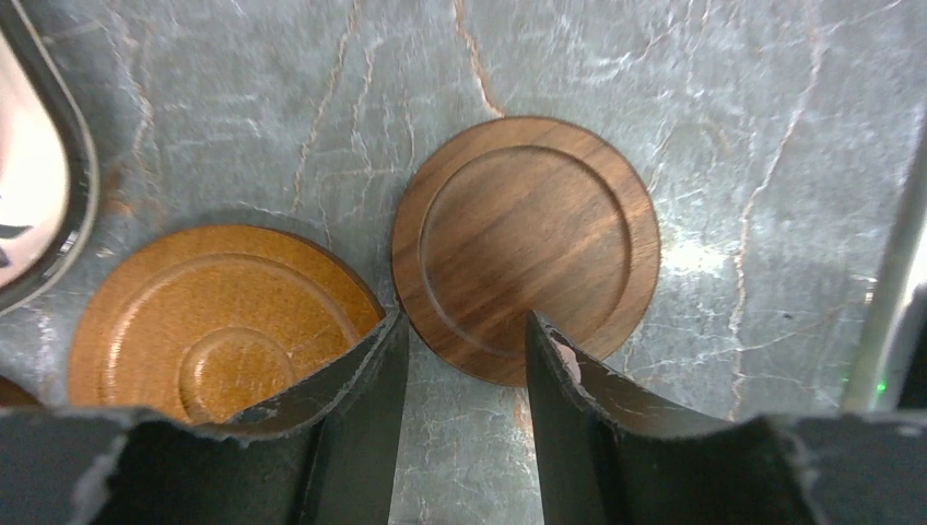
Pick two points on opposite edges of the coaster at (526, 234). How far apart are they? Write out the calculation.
True size ≈ 8.9 cm
Edge pixels: (397, 290), (650, 204)
Size in the image = √((650 - 397)² + (290 - 204)²) = 267 px
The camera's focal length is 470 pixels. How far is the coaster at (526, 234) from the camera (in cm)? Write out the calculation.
Depth = focal length × true size / size in the image = 470 × 8.9 / 267 = 15.7 cm
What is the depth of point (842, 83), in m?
0.160
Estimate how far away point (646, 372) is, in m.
0.166
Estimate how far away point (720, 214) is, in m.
0.163
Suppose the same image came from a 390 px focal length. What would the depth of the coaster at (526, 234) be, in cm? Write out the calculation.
Depth = focal length × true size / size in the image = 390 × 8.9 / 267 = 13.0 cm
